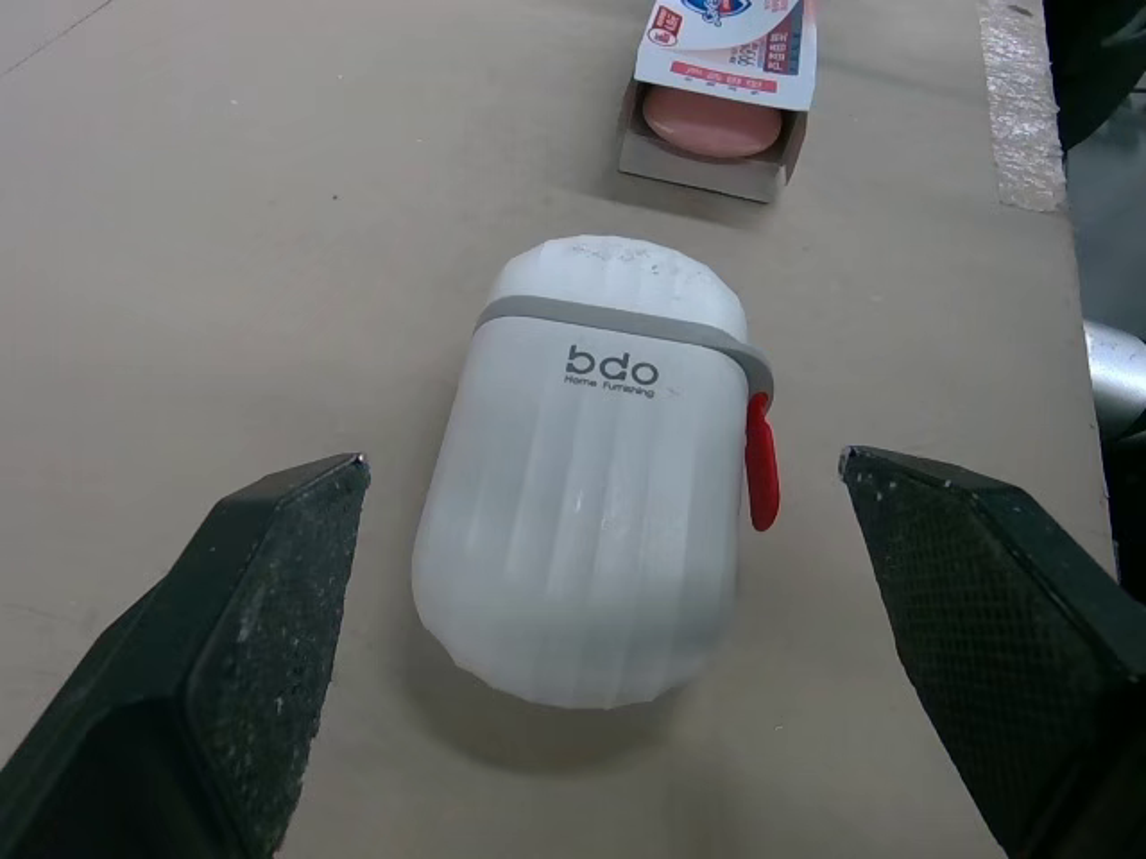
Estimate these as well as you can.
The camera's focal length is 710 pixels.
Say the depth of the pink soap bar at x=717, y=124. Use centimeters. The pink soap bar at x=717, y=124 sits about 22.8cm away.
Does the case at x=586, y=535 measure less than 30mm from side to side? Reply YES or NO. NO
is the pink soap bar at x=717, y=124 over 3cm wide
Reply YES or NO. NO
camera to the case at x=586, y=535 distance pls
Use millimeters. The depth is 125mm.
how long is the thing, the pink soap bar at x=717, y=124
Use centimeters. Estimated 4.4cm.
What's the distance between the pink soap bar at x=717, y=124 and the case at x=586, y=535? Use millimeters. I'd say 163mm.
